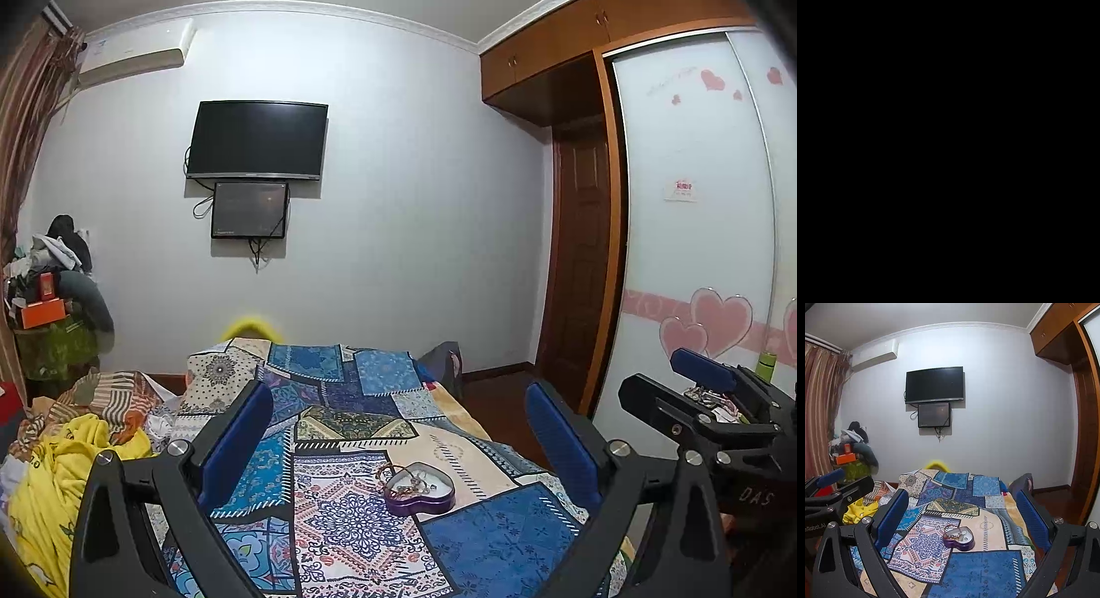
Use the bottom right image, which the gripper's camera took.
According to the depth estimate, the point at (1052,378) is 144 cm from the camera.
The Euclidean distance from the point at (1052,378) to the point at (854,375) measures 311 cm.
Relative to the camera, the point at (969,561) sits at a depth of 29 cm.
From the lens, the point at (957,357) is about 153 cm away.
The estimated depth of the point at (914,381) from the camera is 156 cm.
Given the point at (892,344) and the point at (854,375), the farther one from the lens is the point at (854,375).
